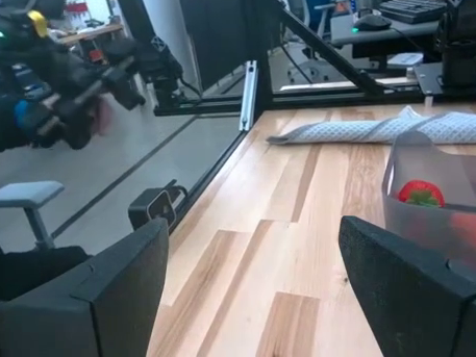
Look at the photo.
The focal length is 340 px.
How far does the strawberry seen at column 420, row 194 sit to either side of the jaws (mm)? 177 right
Looking down the gripper's axis, how far ahead of the tips is the strawberry seen at column 420, row 194 (mm)? Number only. 197
